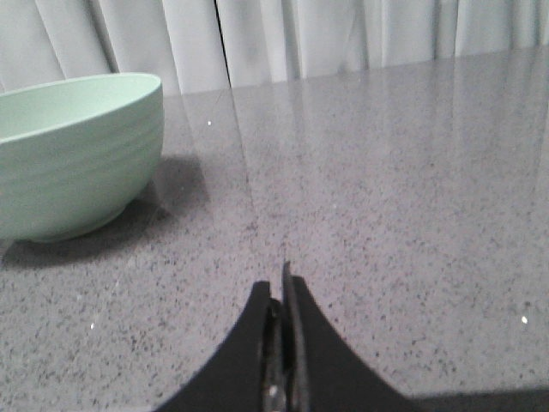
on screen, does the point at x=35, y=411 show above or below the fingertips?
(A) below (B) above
A

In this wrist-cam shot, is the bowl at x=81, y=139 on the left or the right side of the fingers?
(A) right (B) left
B

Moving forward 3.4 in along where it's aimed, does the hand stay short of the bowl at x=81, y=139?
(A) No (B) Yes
B

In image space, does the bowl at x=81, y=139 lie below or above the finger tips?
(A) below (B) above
B

